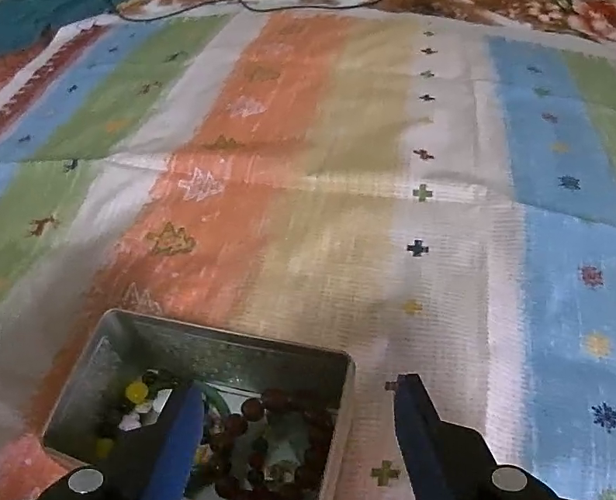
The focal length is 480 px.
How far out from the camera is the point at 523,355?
28.4 centimetres

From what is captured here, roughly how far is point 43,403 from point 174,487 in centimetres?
23.7

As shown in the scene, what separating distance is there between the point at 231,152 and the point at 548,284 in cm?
29.9

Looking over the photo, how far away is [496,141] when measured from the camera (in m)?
0.434

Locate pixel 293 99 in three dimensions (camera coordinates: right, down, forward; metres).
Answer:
(-0.015, -0.163, 0.500)

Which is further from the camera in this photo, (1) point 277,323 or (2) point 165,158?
(2) point 165,158

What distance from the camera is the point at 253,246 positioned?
36.4 centimetres

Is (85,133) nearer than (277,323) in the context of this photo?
No

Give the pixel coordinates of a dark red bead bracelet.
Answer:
(257, 455)

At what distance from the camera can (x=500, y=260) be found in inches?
13.18

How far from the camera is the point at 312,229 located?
37.1 cm

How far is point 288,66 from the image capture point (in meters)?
0.550

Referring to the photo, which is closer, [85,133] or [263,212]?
[263,212]

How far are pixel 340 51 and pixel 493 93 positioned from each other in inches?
7.84

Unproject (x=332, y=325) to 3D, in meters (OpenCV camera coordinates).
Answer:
(0.016, 0.050, 0.313)

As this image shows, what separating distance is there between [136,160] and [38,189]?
0.110 meters

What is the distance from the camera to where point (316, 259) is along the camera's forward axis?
1.156ft

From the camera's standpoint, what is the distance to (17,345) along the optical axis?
0.296 m
